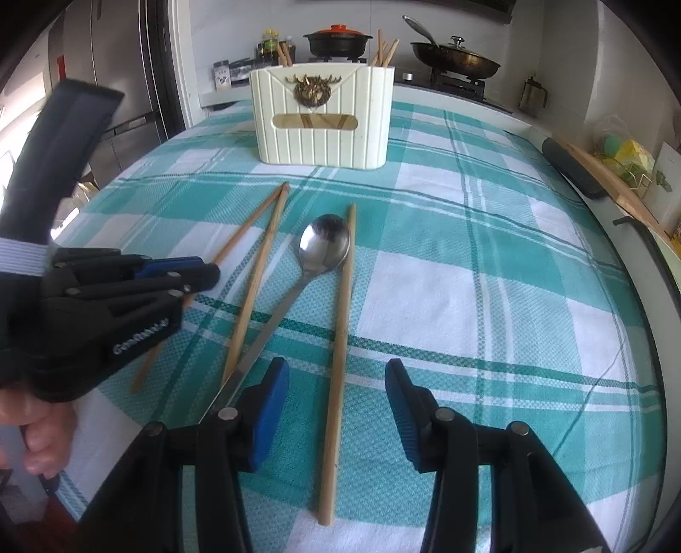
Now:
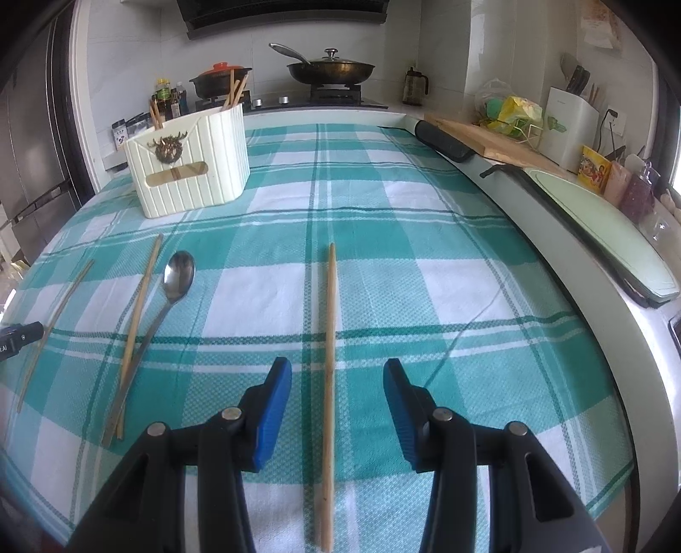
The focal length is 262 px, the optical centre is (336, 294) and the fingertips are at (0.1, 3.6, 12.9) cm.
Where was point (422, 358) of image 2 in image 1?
[567, 407]
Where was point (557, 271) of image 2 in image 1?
[657, 343]
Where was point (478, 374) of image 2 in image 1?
[597, 431]
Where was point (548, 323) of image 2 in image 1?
[642, 392]
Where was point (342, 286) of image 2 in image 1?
[513, 311]
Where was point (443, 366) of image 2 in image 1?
[579, 419]
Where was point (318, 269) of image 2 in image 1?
[487, 283]
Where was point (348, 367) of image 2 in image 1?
[515, 406]
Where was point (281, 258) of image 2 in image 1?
[447, 258]
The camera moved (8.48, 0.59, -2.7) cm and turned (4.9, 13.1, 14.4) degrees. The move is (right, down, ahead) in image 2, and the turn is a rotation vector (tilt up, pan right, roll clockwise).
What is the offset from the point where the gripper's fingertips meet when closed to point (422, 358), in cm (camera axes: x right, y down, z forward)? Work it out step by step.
Same point in image 1: (567, 407)
Lens distortion: too large to triangulate
Depth by eye ≈ 16.6 cm
Right of the camera ≈ 5.8 cm
Down from the camera ≈ 4.3 cm
From the fingertips = (right, down, depth) - fingertips = (5.8, 4.3, 16.6) - (0.1, 3.6, 12.9) = (5.7, 0.7, 3.7) cm
Would the fingertips close on that exact spot? no
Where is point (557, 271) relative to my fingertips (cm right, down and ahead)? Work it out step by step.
Same point in image 1: (657, 343)
Lens distortion: too large to triangulate
Depth by eye ≈ 20.7 cm
Right of the camera ≈ 23.9 cm
Down from the camera ≈ -2.5 cm
From the fingertips = (right, down, depth) - fingertips = (23.9, -2.5, 20.7) - (0.1, 3.6, 12.9) = (23.8, -6.1, 7.8) cm
Would the fingertips close on that exact spot? no
